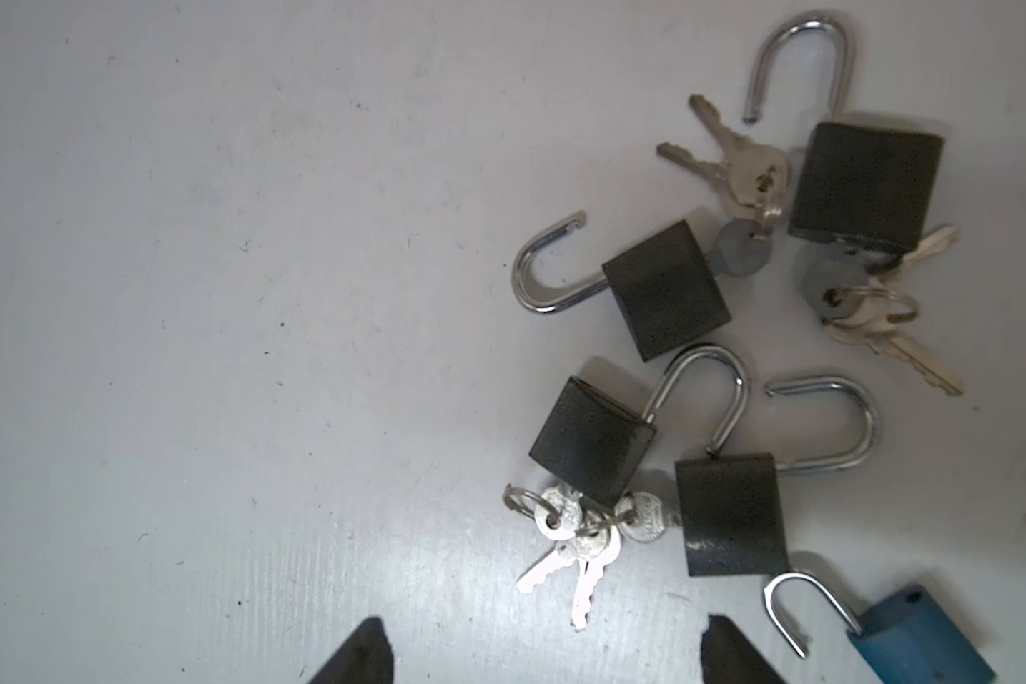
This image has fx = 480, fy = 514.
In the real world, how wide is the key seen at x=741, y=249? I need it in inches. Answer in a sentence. The width across the key seen at x=741, y=249 works out to 0.7 in.
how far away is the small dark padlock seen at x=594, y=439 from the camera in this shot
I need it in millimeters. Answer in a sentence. The distance between the lens and the small dark padlock seen at x=594, y=439 is 150 mm.
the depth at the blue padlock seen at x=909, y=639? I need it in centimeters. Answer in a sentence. The blue padlock seen at x=909, y=639 appears at a camera distance of 13.1 cm.
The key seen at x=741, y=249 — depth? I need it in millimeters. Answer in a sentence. Looking through the camera, the key seen at x=741, y=249 is about 144 mm away.
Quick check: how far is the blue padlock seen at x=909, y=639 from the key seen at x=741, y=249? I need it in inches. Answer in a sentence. From the blue padlock seen at x=909, y=639 to the key seen at x=741, y=249 it is 4.4 in.
